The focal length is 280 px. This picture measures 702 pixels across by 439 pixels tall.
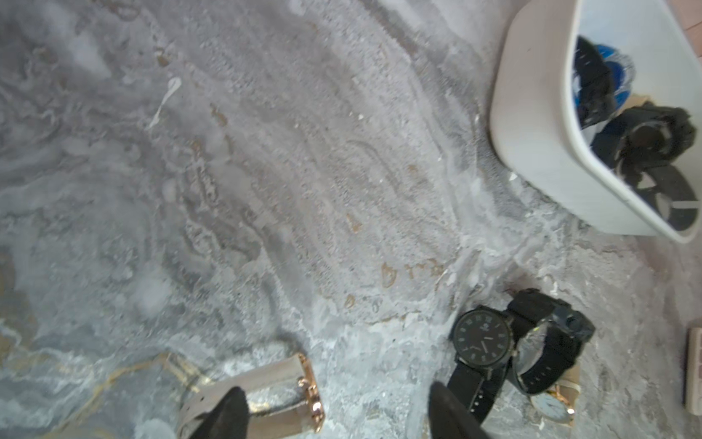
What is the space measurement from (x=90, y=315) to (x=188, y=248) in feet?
0.159

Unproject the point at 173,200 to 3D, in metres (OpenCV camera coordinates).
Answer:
(-0.089, -0.009, 0.138)

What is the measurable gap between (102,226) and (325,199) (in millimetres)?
111

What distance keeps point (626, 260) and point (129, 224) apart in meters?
0.490

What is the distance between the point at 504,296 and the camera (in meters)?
0.250

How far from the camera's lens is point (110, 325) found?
0.405 ft

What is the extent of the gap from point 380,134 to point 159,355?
175 mm

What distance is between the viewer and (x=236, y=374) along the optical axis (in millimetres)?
147

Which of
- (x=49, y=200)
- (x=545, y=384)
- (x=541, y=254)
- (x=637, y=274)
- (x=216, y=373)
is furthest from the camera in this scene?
(x=637, y=274)

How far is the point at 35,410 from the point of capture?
0.360ft

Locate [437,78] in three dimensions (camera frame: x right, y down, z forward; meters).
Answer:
(0.064, -0.099, 0.223)

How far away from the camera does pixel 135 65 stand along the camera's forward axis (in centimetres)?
13.3

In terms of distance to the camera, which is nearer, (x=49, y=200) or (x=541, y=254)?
(x=49, y=200)

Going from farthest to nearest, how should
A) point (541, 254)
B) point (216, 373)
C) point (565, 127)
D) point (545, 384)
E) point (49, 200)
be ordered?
point (541, 254)
point (545, 384)
point (565, 127)
point (216, 373)
point (49, 200)

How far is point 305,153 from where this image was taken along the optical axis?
0.171 m

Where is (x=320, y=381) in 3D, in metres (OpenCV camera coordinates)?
(-0.019, 0.094, 0.170)

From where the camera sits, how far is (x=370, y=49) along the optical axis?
196mm

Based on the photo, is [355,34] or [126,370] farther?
[355,34]

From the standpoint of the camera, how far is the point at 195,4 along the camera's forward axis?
5.79 inches

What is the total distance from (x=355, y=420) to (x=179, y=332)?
0.399 feet

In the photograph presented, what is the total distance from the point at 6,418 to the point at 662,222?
41.9 cm

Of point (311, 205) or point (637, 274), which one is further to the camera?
point (637, 274)

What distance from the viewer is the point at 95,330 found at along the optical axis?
0.121 meters
